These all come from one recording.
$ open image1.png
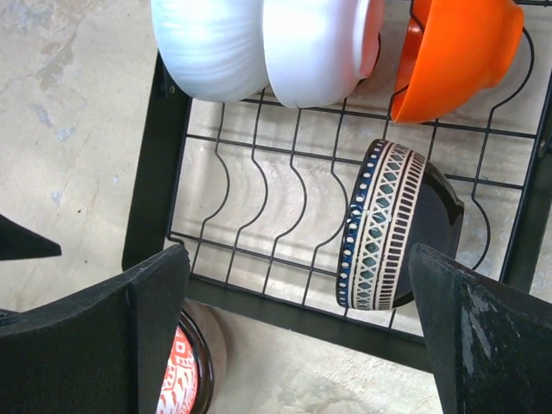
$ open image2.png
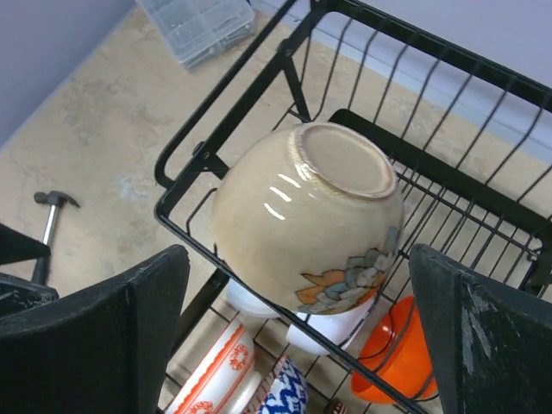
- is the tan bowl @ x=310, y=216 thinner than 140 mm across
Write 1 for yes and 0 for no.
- 1
